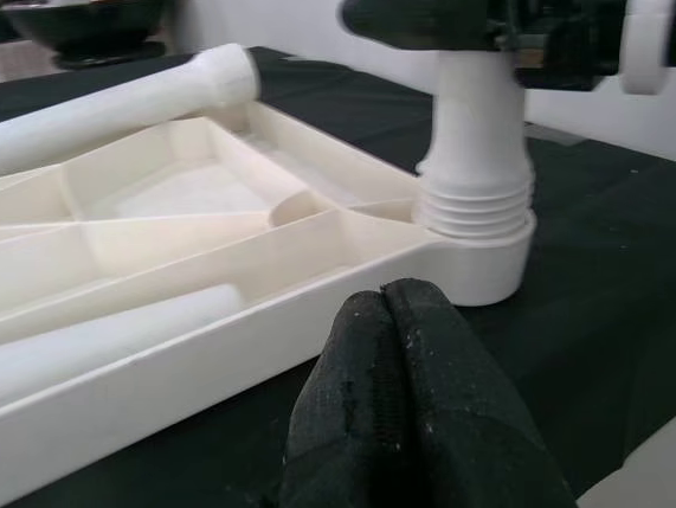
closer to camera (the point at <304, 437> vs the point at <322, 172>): the point at <304, 437>
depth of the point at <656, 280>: 25.7 cm
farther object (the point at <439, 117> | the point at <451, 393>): the point at <439, 117>
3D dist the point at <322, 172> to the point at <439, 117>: 17.1 cm
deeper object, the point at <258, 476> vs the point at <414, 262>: the point at <414, 262>
